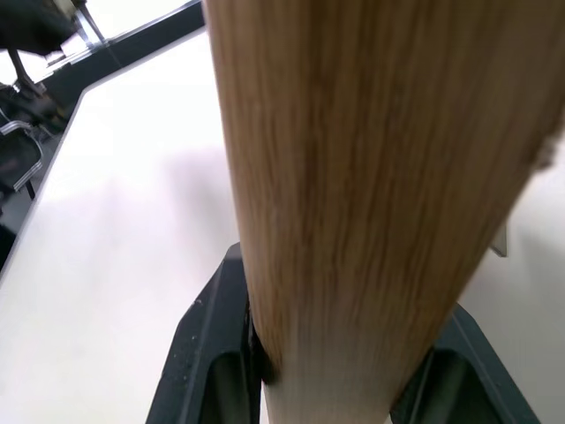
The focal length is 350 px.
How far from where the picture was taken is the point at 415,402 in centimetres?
6.3

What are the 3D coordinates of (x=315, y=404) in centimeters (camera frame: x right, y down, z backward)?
(0.7, 3.7, -6.7)

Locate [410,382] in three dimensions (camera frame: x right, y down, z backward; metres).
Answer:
(0.024, 0.031, -0.062)

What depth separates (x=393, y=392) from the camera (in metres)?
0.06

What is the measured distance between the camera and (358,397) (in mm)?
65

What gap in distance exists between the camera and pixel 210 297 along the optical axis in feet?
0.22

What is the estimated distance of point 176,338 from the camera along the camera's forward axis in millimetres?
62

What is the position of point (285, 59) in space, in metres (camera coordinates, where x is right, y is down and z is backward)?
(0.001, -0.016, -0.037)

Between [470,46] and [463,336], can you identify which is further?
[463,336]

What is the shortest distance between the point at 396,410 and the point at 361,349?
0.071 feet

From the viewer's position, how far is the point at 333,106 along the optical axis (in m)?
0.04

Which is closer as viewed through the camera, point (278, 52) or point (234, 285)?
point (278, 52)

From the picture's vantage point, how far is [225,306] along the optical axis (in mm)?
64

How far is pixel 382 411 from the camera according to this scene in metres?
0.07

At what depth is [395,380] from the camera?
0.203 ft

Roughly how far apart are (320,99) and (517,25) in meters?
0.02

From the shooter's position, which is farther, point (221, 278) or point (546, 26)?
point (221, 278)

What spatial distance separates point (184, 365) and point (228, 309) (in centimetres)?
1.2

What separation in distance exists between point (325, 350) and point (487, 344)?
0.03 meters

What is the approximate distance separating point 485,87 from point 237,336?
0.05 m
